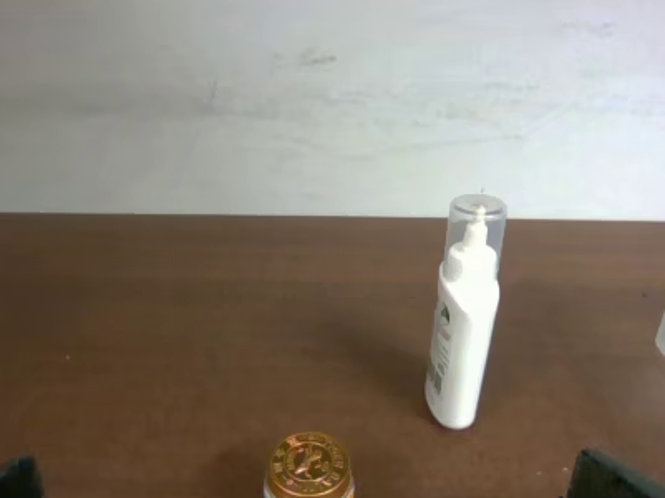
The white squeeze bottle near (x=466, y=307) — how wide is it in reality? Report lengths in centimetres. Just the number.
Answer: 3.3
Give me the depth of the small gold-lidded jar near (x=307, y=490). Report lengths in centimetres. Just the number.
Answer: 24.8
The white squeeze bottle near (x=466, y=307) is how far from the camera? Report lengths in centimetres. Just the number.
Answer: 29.6
